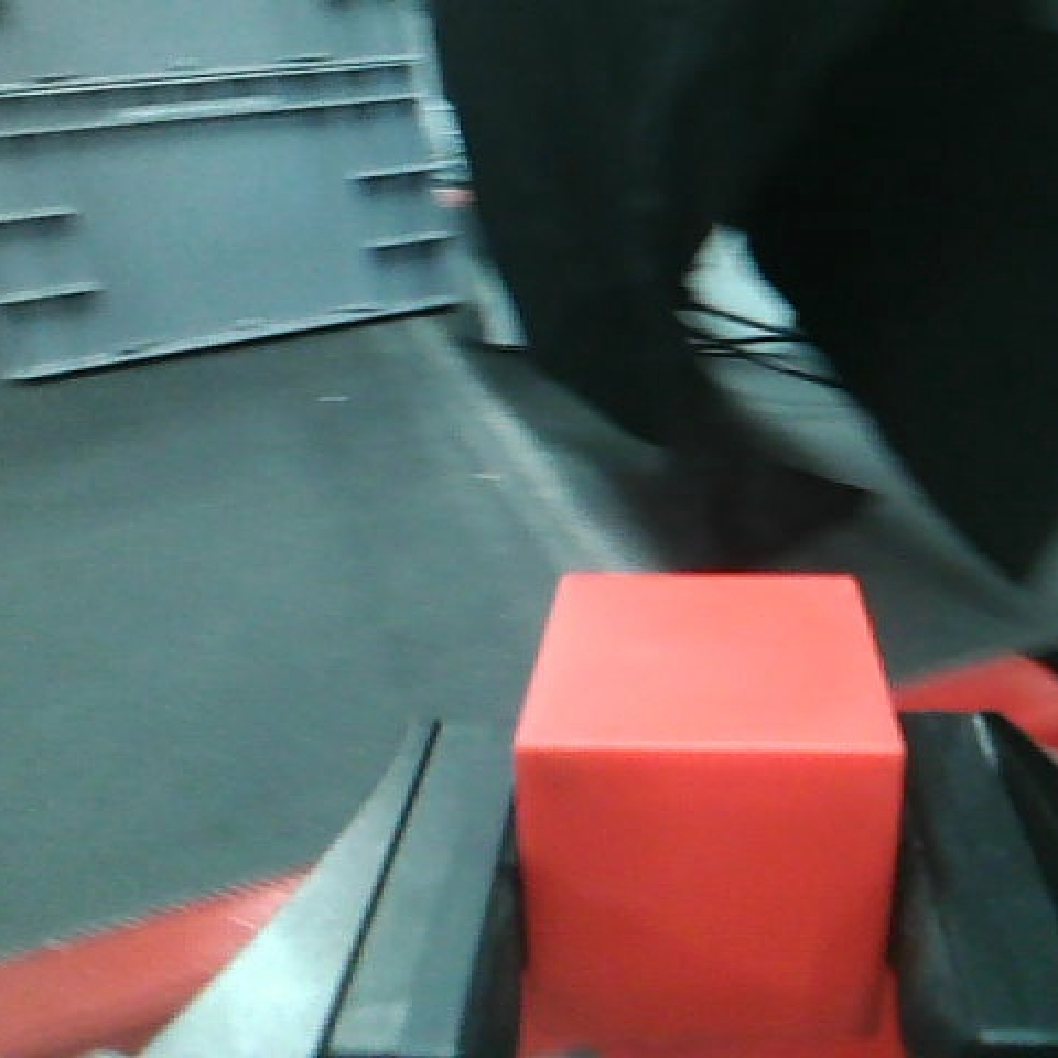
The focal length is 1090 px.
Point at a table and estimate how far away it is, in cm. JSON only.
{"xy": [254, 662], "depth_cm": 56.3}
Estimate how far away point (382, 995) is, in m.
0.076
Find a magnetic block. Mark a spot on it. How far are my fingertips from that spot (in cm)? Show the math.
Where the fingertips would meet: at (694, 766), depth ≈ 12.0 cm
Magnetic block: at (710, 818), depth ≈ 9.3 cm
Ahead = object depth - fingertip depth = 9.3 - 12.0 = -2.7 cm
Right of the fingertips ≈ 0.1 cm
Down from the fingertips ≈ -0.2 cm
Distance = √(ahead² + right² + down²) = √((-2.7)² + 0.1² + (-0.2)²) = 2.7 cm
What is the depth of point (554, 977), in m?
0.099
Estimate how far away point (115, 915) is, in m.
0.411
